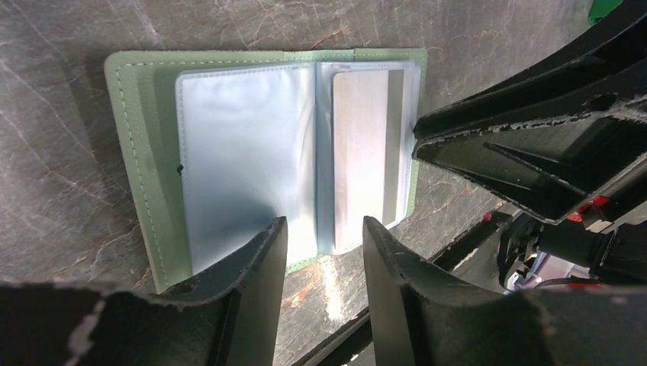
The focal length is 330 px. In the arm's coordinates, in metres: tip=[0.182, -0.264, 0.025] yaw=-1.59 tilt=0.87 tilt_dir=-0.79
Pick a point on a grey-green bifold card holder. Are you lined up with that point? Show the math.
Grey-green bifold card holder: pixel (142, 72)
Spot straight below the gripper: (308, 217)
Error right in the image ≈ -0.061 m
Error up in the image ≈ 0.065 m
Image right, in the arm's axes = (cos(yaw), sin(yaw)) = (cos(-1.59), sin(-1.59)) = (-0.019, -1.000)
Image up, in the arm's axes = (-sin(yaw), cos(yaw)) = (1.000, -0.019)
Move = error right × image right + error up × image up = -0.061 × (-0.019, -1.000) + 0.065 × (1.000, -0.019) = (0.066, 0.060) m
Target = tip + move = (0.182, -0.264) + (0.066, 0.060) = (0.248, -0.204) m
Distance to move = √(0.066² + 0.060²) = 0.089 m
Lined up (within 0.02 m)? 0.089 ≥ 0.02, so no
